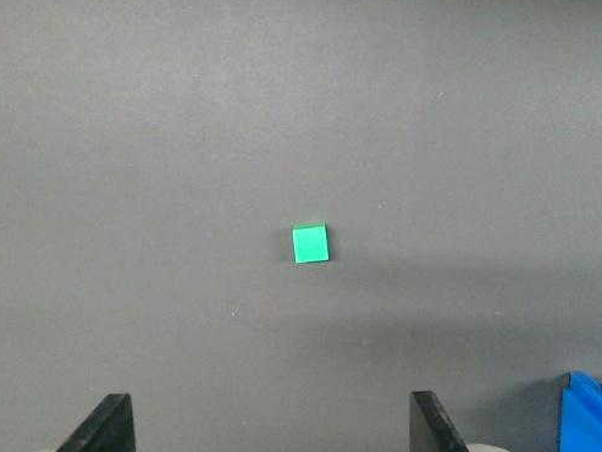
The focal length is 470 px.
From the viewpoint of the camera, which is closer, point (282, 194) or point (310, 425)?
point (282, 194)

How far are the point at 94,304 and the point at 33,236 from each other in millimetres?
106

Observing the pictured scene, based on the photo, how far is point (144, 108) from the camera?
52.0 cm

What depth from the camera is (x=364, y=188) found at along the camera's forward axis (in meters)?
0.52

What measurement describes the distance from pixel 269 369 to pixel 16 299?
1.036 ft

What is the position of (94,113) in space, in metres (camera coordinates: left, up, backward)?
(0.227, 0.124, -0.523)

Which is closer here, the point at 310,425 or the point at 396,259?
the point at 396,259

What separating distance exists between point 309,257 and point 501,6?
0.32m

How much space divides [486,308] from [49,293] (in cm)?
51.4

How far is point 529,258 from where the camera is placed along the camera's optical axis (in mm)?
526

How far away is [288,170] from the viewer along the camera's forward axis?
52.4cm

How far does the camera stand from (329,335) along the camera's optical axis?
1.813 ft

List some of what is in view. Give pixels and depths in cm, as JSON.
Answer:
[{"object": "green cube", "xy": [310, 243], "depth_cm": 50.9}]

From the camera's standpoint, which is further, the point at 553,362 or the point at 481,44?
the point at 553,362

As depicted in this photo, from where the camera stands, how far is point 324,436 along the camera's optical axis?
1.883ft

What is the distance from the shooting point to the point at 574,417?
20.42 inches

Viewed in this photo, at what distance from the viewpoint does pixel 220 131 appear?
1.708 ft

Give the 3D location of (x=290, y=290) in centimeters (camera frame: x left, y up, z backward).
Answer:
(1.3, -7.4, -54.6)
